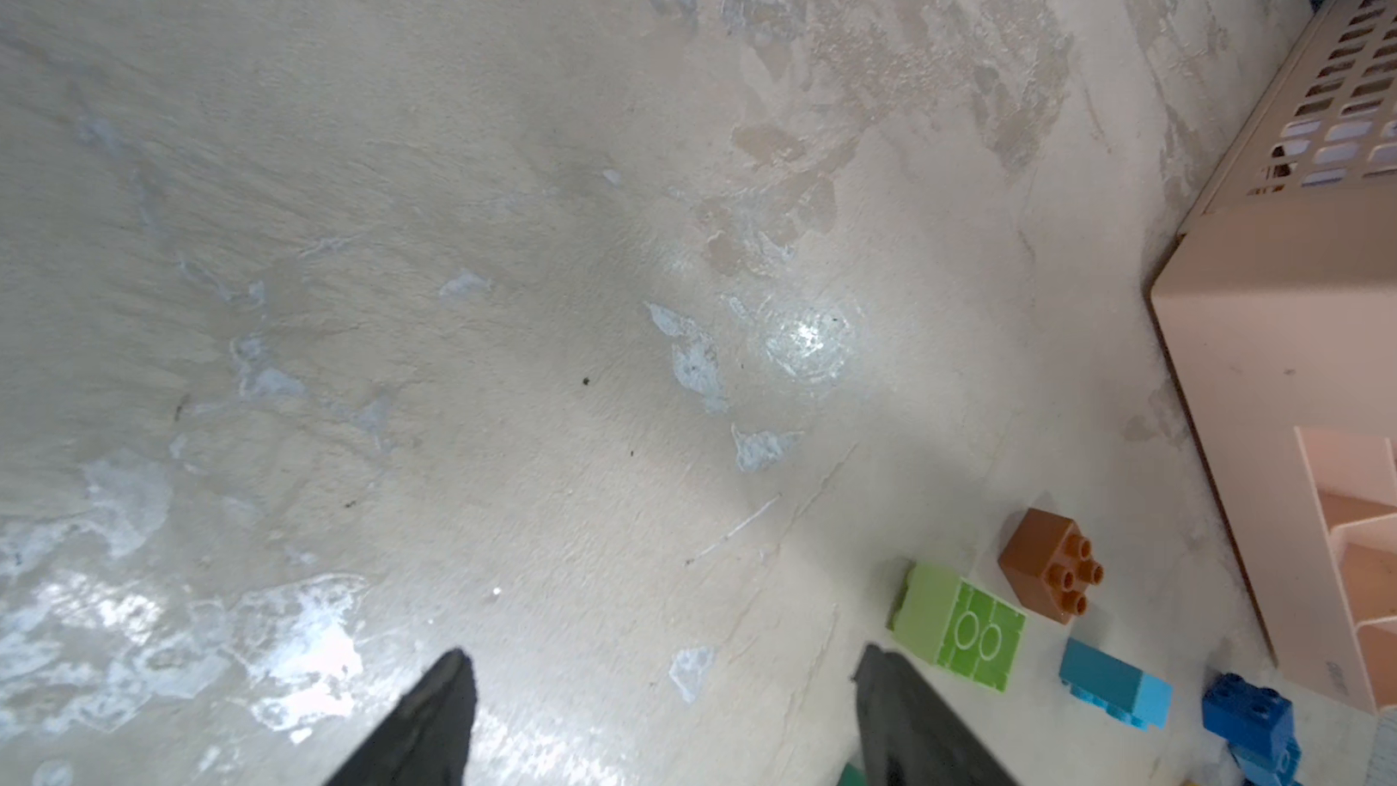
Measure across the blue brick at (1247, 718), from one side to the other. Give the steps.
Physical span ≈ 3.6 cm
Edges: (1234, 746), (1262, 688)
Span in pixels = sqrt((1262 - 1234)^2 + (746 - 688)^2) = 64 px
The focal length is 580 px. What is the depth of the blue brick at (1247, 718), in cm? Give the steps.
Distance = focal length * physical span / span in pixels = 580 * 3.6 / 64 = 32.6 cm
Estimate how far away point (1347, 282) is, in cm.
23.5
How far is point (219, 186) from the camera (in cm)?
12.3
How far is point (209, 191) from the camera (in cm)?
12.3
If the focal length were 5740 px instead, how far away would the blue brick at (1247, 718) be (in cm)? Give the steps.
Distance = focal length * physical span / span in pixels = 5740 * 3.6 / 64 = 322.9 cm
